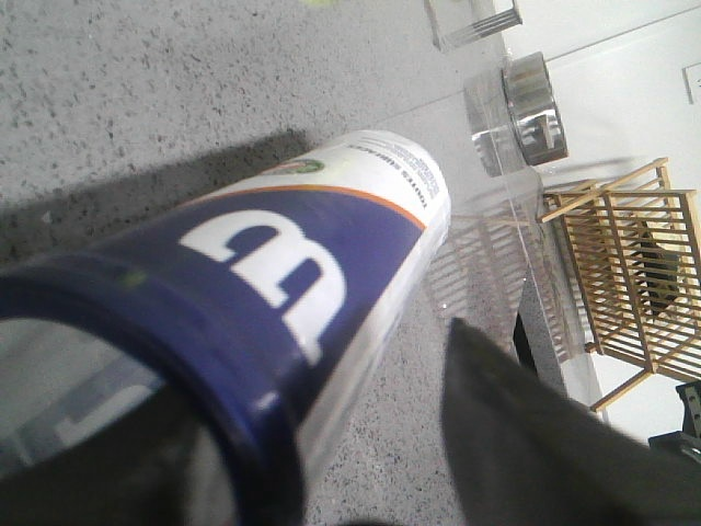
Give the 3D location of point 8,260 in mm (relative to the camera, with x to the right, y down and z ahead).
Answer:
(-82, 5, 131)

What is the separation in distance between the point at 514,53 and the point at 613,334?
681mm

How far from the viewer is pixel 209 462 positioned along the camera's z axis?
0.259 ft

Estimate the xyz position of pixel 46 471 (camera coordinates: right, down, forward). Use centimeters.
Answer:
(-3.6, 2.7, 6.4)

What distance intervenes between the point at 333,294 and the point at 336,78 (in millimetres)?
242

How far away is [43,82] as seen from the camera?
0.485 ft

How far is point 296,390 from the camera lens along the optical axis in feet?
0.292

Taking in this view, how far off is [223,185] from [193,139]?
0.82 inches

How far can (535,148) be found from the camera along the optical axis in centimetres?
106.4

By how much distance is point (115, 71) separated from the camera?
0.171m

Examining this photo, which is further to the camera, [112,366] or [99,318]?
[112,366]

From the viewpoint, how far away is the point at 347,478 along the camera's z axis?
0.796 feet

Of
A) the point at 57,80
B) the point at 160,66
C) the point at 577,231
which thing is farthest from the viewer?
the point at 577,231

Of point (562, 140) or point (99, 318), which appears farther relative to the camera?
point (562, 140)

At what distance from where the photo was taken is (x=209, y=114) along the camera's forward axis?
210mm

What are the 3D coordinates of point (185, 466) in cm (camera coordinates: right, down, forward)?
(-2.2, 2.9, 7.1)

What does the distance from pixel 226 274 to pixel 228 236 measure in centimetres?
1.1

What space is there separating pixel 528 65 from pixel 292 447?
1104mm

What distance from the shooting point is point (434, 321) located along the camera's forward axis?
15.54 inches

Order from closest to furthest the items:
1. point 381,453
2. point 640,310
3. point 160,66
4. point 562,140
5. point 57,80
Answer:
point 57,80 < point 160,66 < point 381,453 < point 562,140 < point 640,310

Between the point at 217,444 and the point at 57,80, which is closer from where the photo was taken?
the point at 217,444

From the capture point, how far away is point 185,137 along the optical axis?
0.195 m

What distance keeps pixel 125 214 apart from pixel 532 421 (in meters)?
0.133
